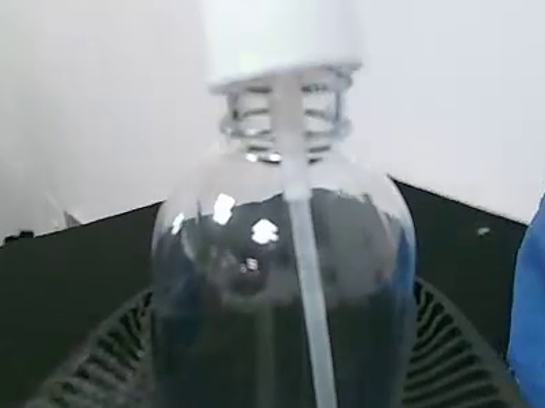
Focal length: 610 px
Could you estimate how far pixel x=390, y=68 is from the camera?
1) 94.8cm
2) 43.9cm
2)
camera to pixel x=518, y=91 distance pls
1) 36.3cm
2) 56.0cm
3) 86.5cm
1)
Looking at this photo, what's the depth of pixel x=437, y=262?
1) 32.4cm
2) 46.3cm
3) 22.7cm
1)
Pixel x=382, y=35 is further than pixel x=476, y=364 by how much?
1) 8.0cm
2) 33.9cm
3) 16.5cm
2)
